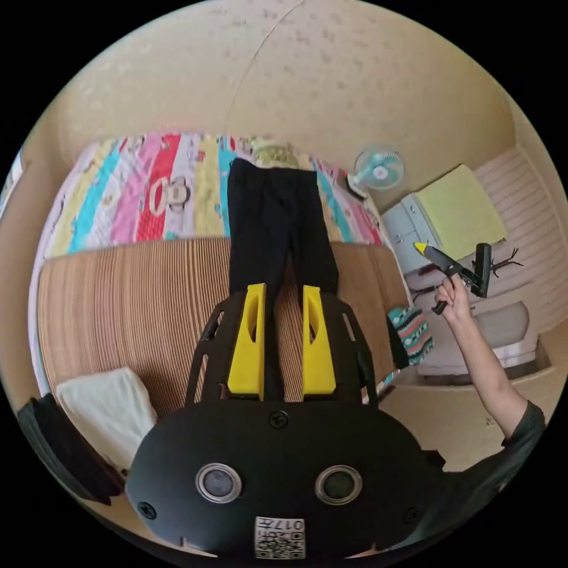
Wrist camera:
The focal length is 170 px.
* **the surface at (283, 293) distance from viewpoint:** 49.8 centimetres
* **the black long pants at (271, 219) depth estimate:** 52.0 centimetres
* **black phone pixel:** not visible
